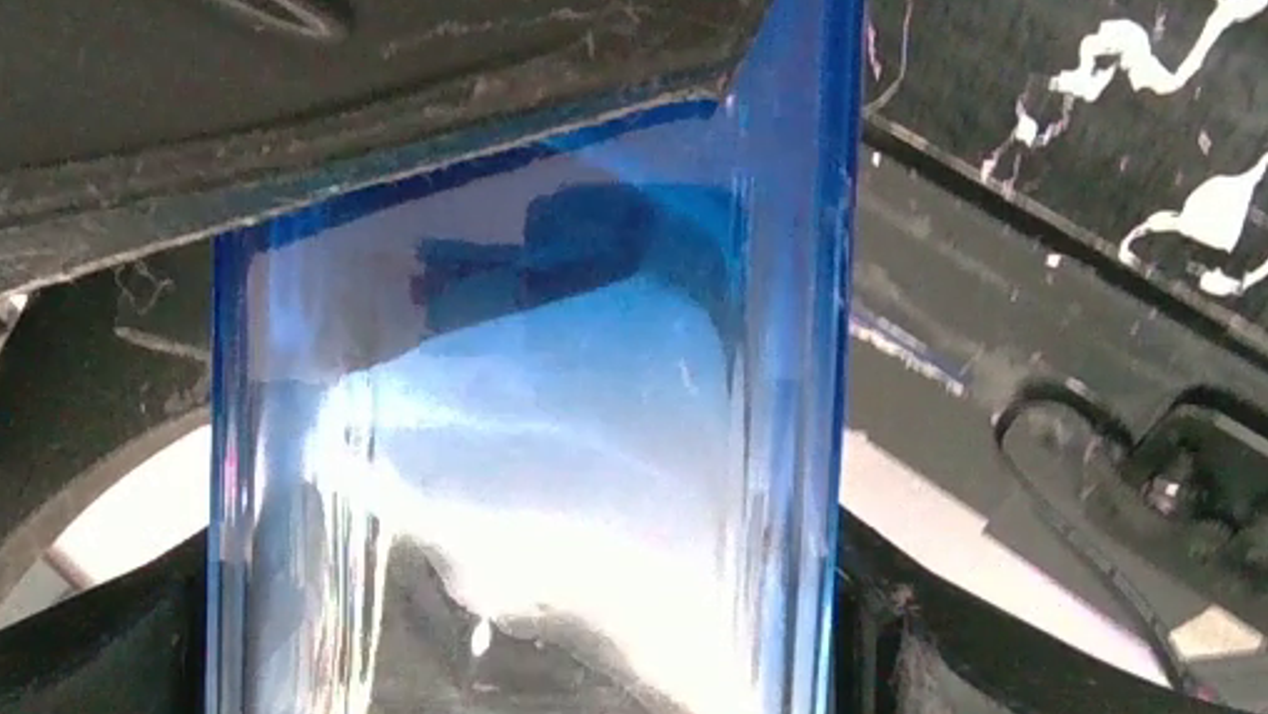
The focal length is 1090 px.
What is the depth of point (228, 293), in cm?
9.6
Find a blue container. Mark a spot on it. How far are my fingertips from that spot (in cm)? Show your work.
Where the fingertips would meet: pixel (543, 506), depth ≈ 14.9 cm
Blue container: pixel (522, 565), depth ≈ 10.0 cm
Forward = object depth − fingertip depth = 10.0 − 14.9 = -4.9 cm
Right of the fingertips ≈ 0.1 cm
Down from the fingertips ≈ 0.0 cm
Straight-line distance = √(forward² + right² + down²) = √((-4.9)² + 0.1² + 0.0²) = 4.9 cm
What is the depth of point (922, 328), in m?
0.33
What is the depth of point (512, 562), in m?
0.10
